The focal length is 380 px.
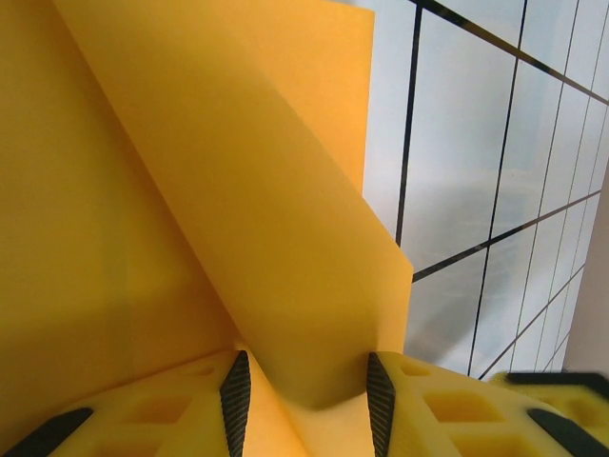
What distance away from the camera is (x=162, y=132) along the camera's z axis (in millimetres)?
64

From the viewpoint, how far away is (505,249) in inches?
9.41

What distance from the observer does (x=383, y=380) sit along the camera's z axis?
77 millimetres

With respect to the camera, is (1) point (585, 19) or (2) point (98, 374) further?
(1) point (585, 19)

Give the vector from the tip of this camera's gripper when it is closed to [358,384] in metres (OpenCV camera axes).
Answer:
(0.013, 0.004, 0.000)

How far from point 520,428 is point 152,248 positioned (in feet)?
0.229

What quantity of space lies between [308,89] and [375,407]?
3.01 inches

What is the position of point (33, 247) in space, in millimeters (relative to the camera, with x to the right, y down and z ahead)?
(-43, 3, 59)

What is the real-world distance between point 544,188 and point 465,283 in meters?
0.137

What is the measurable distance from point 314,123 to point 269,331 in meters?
0.052

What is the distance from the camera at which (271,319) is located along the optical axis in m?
0.081

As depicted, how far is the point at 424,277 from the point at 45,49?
0.487 ft

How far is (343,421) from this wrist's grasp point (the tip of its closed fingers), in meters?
0.019

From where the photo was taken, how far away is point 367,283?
0.085 metres

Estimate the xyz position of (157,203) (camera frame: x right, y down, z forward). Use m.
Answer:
(-0.028, -0.005, 0.072)

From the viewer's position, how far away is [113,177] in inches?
2.58

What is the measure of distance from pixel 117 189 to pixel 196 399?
40mm

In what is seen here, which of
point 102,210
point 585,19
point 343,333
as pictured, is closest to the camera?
point 102,210

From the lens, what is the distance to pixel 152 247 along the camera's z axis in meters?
0.073

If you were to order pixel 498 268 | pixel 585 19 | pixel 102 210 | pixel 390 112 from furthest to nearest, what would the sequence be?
pixel 585 19 → pixel 498 268 → pixel 390 112 → pixel 102 210

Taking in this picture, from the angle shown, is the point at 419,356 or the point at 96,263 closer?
the point at 96,263

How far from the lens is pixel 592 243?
54.0 cm

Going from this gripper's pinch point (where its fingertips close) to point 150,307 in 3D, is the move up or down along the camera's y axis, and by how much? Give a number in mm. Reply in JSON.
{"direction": "up", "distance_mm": 19}

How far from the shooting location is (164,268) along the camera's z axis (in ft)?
0.248

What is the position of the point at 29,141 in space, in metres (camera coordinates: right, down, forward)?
(-0.041, -0.014, 0.056)

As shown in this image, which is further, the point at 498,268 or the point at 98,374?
the point at 498,268

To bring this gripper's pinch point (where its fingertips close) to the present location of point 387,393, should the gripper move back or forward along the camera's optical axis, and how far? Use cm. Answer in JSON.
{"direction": "back", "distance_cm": 2.0}
